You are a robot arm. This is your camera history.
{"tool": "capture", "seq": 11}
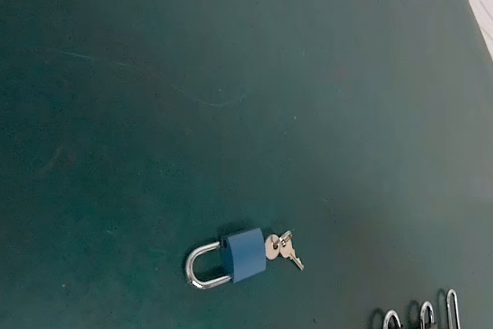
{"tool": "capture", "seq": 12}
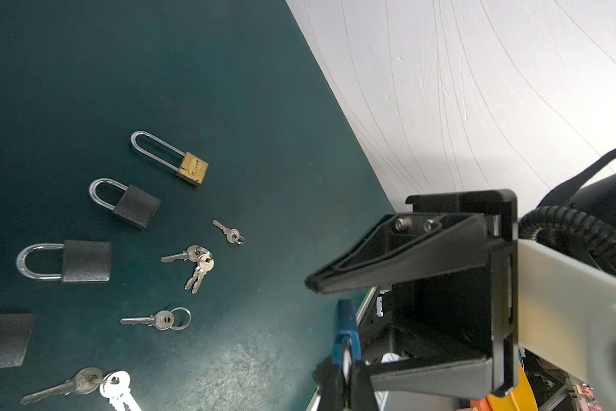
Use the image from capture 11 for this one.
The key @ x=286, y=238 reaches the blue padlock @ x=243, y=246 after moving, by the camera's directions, 23 mm to the left, 0 mm down and 36 mm back.
